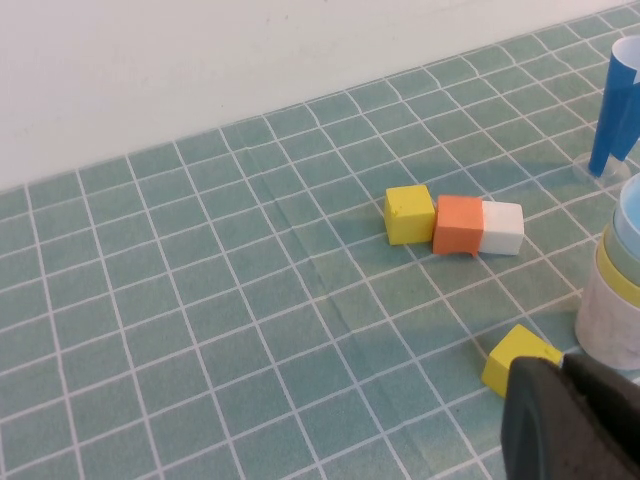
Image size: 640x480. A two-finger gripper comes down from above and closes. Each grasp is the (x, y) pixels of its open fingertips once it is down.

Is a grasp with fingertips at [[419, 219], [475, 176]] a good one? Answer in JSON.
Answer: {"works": false, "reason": "finger_hits_object"}

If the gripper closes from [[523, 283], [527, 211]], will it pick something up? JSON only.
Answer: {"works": false, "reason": "off_balance"}

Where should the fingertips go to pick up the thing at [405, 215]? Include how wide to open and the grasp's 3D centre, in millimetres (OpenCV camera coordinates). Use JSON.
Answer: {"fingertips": [[435, 197], [445, 271]], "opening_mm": 84, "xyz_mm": [100, -12, 517]}

